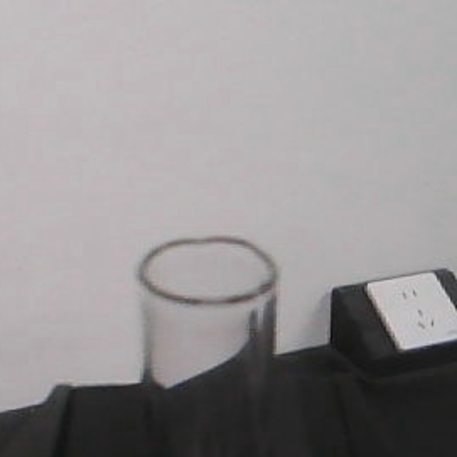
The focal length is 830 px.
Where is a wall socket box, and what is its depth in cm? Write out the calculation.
Position in the image: (398, 324)
Opposite edges: (398, 277), (416, 369)
Size in the image = √((416 − 398)² + (369 − 277)²) = 94 px
Real size ≈ 10.3 cm
Depth = focal length × real size ÷ size in the image = 830 × 10.3 ÷ 94 = 90.9 cm
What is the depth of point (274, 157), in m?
0.819
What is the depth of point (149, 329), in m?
0.106
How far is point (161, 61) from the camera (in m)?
0.747
